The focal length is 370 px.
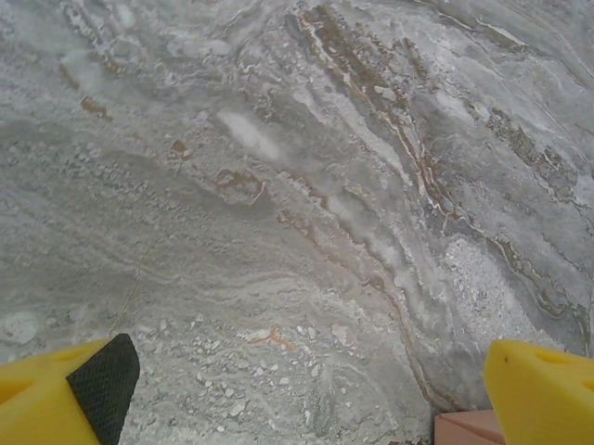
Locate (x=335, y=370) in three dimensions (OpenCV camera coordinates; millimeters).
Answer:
(16, 69, 171)

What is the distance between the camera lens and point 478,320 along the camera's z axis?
224mm

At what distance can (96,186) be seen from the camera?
0.446 ft

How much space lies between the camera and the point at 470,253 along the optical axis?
0.231m

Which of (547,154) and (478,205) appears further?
(547,154)

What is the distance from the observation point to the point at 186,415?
0.449ft

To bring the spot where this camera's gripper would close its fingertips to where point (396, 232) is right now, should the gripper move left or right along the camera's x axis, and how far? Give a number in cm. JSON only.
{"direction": "right", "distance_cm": 5.2}

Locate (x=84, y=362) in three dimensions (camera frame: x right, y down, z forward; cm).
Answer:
(-4.5, 2.9, 7.5)

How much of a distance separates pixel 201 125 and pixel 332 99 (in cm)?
7.6

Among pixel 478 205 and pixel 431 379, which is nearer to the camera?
pixel 431 379

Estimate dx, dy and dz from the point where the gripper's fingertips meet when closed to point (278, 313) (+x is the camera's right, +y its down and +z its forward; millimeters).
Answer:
(-11, 5, 69)

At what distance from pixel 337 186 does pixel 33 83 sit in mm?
134

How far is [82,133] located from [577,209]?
0.364 meters

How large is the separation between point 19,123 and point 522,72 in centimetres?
35.0

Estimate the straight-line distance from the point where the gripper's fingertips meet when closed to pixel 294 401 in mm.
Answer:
78

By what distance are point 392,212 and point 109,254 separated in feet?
0.468

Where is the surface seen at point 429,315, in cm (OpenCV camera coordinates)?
(7.2, 5.2, 20.5)

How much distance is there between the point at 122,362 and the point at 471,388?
0.651 ft

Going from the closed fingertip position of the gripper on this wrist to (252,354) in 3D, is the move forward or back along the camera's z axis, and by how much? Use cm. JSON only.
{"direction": "forward", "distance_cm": 6.0}

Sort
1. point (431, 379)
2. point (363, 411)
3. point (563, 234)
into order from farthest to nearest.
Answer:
point (563, 234) > point (431, 379) > point (363, 411)

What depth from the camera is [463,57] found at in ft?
0.878

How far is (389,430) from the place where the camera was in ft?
0.587

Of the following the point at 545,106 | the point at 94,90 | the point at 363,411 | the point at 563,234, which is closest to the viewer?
the point at 94,90

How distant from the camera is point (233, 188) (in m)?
0.162

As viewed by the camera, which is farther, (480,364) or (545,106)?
(545,106)

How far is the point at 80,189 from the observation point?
0.133 metres

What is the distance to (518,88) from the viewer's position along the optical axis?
0.976 ft
